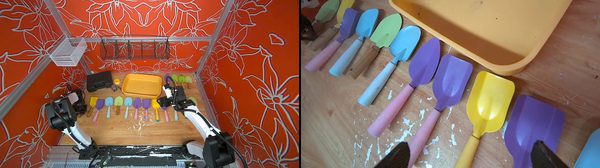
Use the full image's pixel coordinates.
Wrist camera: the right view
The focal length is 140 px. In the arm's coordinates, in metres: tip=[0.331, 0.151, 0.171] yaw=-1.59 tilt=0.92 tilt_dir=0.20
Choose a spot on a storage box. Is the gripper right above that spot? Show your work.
Storage box: pixel (510, 71)
Spot straight below the gripper: (498, 143)
Offset right in the image ≈ 0.029 m
Offset up in the image ≈ 0.086 m
Image right, in the arm's axes = (cos(yaw), sin(yaw)) = (cos(-1.59), sin(-1.59)) = (-0.019, -1.000)
Image up, in the arm's axes = (-sin(yaw), cos(yaw)) = (1.000, -0.019)
Move = offset right · image right + offset up · image up = 0.029 · (-0.019, -1.000) + 0.086 · (1.000, -0.019) = (0.085, -0.031) m
Goal = tip + move = (0.331, 0.151) + (0.085, -0.031) = (0.416, 0.120) m
Distance to move = √(0.085² + (-0.031)²) = 0.090 m
Lined up (within 0.02 m)? 0.090 ≥ 0.02, so no
